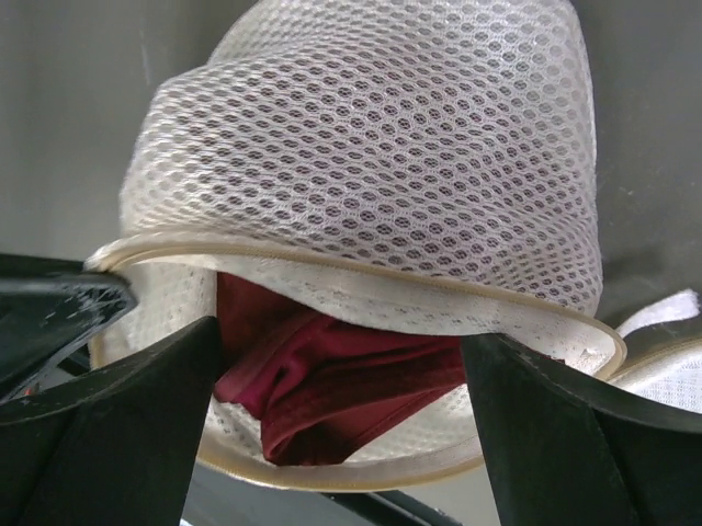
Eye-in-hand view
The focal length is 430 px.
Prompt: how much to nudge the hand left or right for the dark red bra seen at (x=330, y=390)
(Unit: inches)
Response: That's 0.1 inches to the left.

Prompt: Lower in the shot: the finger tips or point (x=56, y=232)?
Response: In the shot, the finger tips appear lower than point (x=56, y=232).

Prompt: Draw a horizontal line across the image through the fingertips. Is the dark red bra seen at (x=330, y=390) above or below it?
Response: The dark red bra seen at (x=330, y=390) appears below the fingertips in the image.

